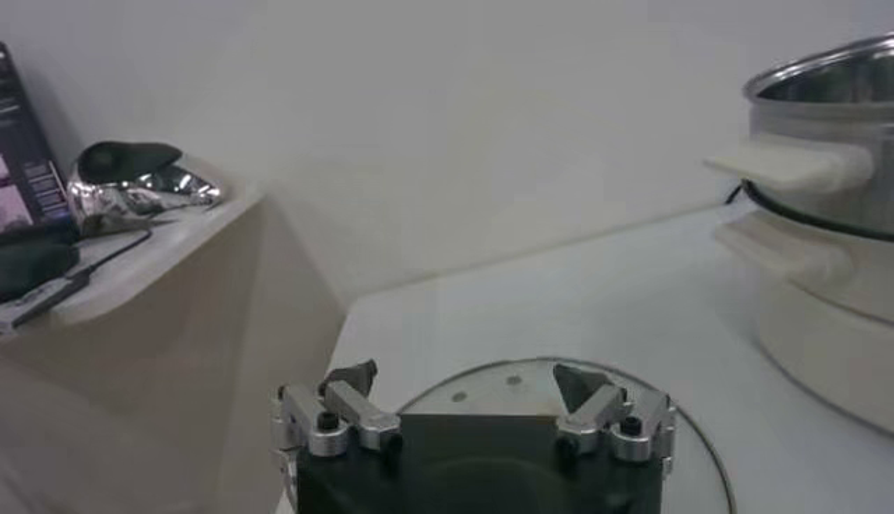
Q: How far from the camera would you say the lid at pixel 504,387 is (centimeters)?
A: 43.0 cm
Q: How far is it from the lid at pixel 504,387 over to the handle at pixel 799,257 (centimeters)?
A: 25.3 cm
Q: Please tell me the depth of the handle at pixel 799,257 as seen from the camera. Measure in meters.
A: 0.282 m
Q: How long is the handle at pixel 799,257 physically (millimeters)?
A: 84 mm
